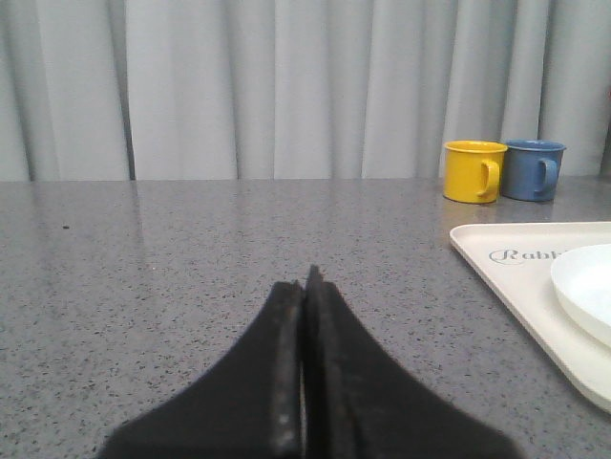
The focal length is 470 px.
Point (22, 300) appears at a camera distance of thirty-six centimetres.
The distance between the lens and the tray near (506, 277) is thirty-eight centimetres.
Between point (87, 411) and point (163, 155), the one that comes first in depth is point (87, 411).
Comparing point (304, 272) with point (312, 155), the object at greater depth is point (312, 155).
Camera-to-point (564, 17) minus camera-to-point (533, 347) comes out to forty centimetres.
